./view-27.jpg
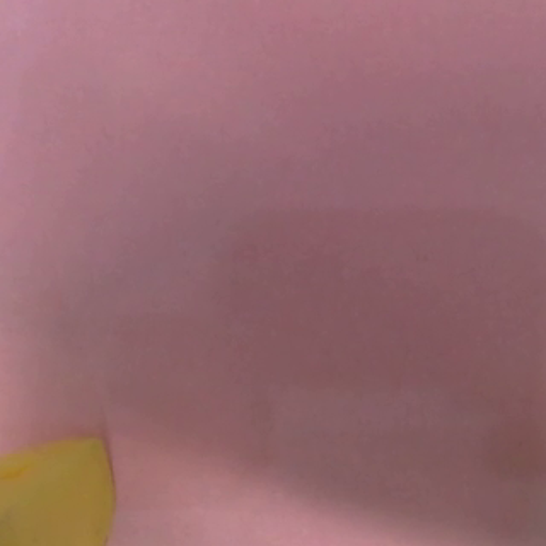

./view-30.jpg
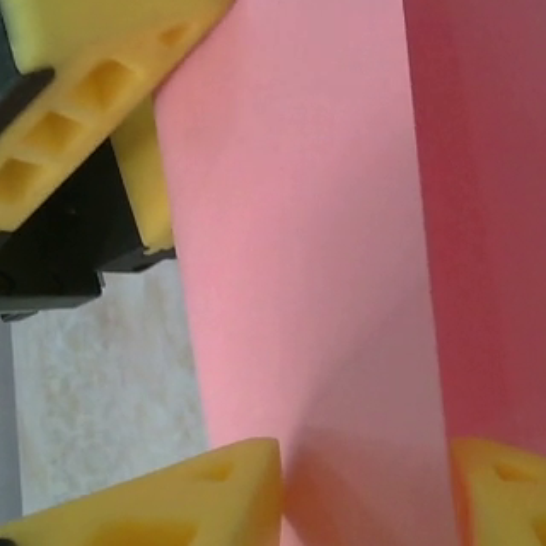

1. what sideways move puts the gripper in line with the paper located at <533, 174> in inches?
1.2 inches to the right.
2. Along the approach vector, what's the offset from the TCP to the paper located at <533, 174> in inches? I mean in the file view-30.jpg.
Approximately 1.6 inches.
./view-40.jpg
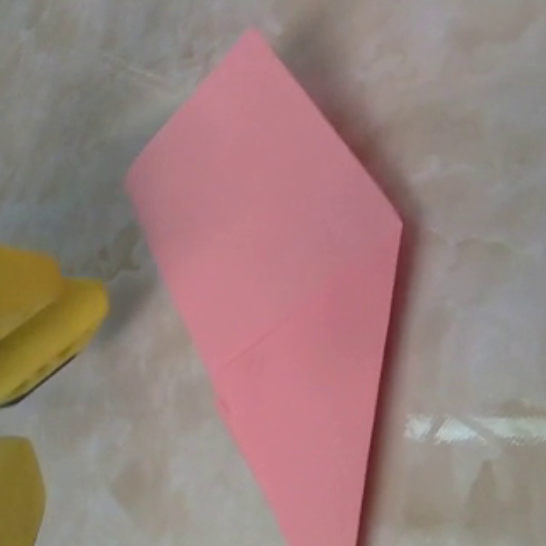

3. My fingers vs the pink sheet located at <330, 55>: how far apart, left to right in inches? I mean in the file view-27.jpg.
0.2 inches to the left.
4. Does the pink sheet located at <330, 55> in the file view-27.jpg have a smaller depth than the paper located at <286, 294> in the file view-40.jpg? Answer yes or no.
Yes.
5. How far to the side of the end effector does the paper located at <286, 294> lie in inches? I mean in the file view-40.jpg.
1.1 inches to the left.
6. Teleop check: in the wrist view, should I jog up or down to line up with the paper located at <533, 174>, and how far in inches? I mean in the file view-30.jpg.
1.1 inches up.
